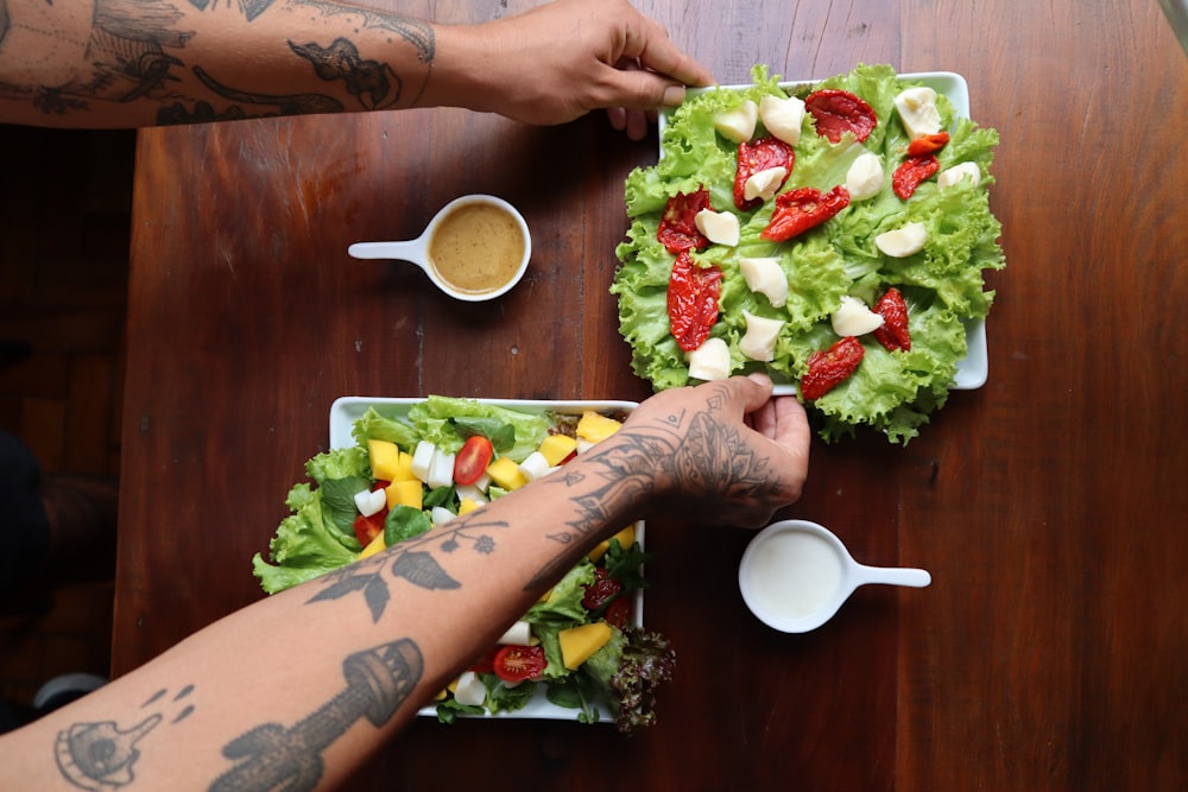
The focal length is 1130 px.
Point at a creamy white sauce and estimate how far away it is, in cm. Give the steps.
Position in the image: (794, 575)
Endpoints: (751, 591), (838, 557)
Size in pixels = √((838 − 751)² + (591 − 557)²) = 93 px
Actual size ≈ 6.1 cm
Distance = focal length × actual size ÷ size in pixels = 1130 × 6.1 ÷ 93 = 74.1 cm
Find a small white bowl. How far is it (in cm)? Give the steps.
Position in the image: (806, 575)
Endpoints: (739, 575), (929, 575)
Size in pixels = 929 − 739 = 190 px
Actual size ≈ 12.3 cm
Distance = focal length × actual size ÷ size in pixels = 1130 × 12.3 ÷ 190 = 73.2 cm
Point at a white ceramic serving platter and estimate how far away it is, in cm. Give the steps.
Position in the image: (399, 409)
Endpoints: (423, 399), (611, 720)
Size in pixels = √((611 − 423)² + (720 − 399)²) = 372 px
Actual size ≈ 24.1 cm
Distance = focal length × actual size ÷ size in pixels = 1130 × 24.1 ÷ 372 = 73.2 cm
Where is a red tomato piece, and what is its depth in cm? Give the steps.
Position in the image: (693, 301)
Endpoints: (687, 251), (690, 350)
Size in pixels = √((690 − 687)² + (350 − 251)²) = 99 px
Actual size ≈ 6.3 cm
Distance = focal length × actual size ÷ size in pixels = 1130 × 6.3 ÷ 99 = 71.9 cm
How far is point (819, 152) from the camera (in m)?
0.707
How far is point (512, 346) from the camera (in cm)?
77.0
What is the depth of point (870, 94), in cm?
71.2
